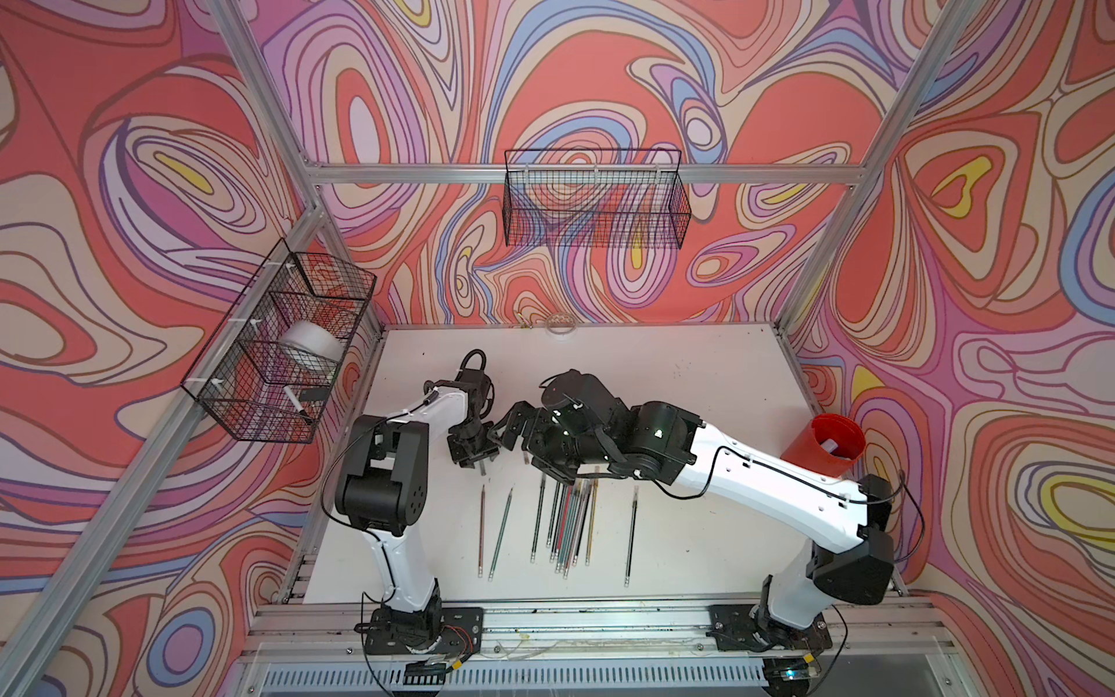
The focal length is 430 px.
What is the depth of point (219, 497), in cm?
70.1
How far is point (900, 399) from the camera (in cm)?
83.8
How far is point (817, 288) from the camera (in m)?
1.112
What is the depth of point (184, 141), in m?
0.630
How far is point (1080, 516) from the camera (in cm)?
56.3
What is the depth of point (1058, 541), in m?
0.574
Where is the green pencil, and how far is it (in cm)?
(492, 564), 82.2 cm
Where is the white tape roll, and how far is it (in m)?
(313, 337), 0.752 m
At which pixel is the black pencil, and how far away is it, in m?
(629, 564), 0.822 m
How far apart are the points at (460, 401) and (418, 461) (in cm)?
18.6
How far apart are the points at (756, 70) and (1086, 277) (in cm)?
58.8
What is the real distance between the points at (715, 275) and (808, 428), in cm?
47.7
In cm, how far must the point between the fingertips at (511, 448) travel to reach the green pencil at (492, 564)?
31.2
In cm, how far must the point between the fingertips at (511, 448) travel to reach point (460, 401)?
12.2
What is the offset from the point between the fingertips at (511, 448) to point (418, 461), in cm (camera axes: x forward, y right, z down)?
-13.1, -9.9, -0.9
